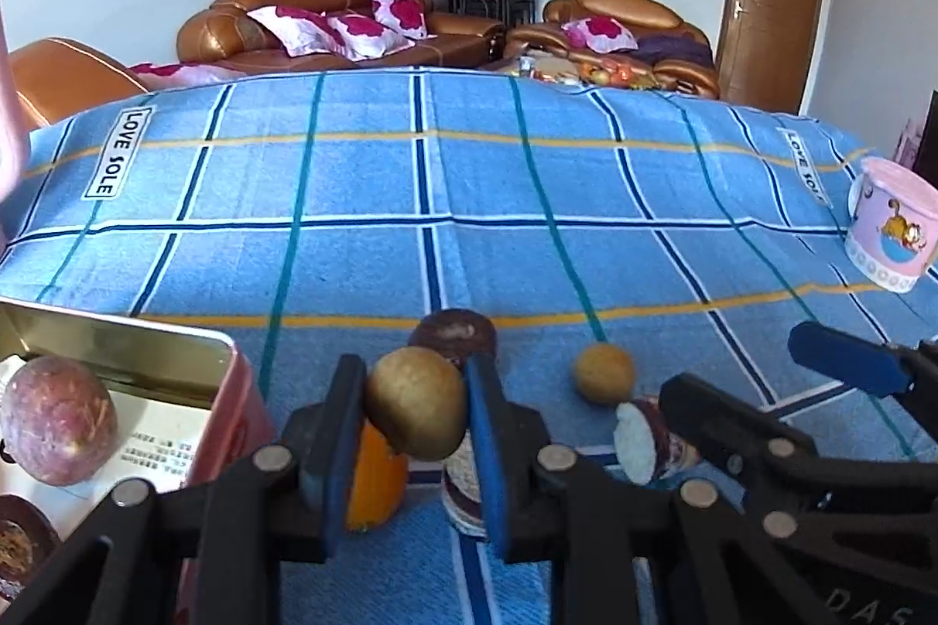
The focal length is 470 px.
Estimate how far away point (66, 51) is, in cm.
85.5
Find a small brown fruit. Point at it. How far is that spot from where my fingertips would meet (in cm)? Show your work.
Where the fingertips would meet: at (414, 372), depth ≈ 13.1 cm
Small brown fruit: at (413, 392), depth ≈ 10.5 cm
Forward = object depth − fingertip depth = 10.5 − 13.1 = -2.6 cm
Right of the fingertips ≈ 0.0 cm
Down from the fingertips ≈ -0.2 cm
Distance = √(forward² + right² + down²) = √((-2.6)² + 0.0² + (-0.2)²) = 2.6 cm
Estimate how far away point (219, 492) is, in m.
0.068
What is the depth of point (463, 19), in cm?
321.8
